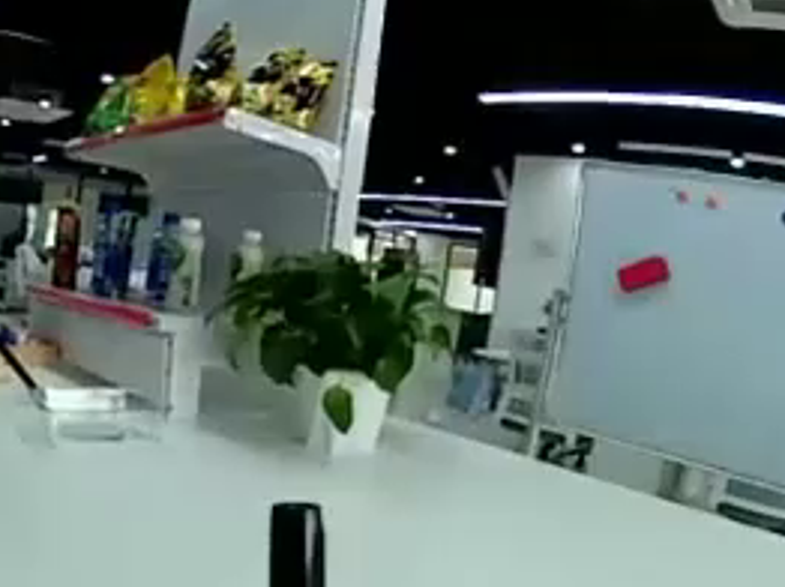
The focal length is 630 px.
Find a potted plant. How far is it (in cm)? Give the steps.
Position in the image: (337, 324)
Opposite edges: (281, 382), (417, 269)
Apparent size = sqrt((417 - 281)**2 + (382 - 269)**2) = 177 px
True size ~ 27.0 cm
Depth = focal length * true size / apparent size = 630 * 27.0 / 177 = 96.1 cm
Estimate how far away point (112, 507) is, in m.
0.637
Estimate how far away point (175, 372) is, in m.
1.042
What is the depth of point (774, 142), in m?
3.446
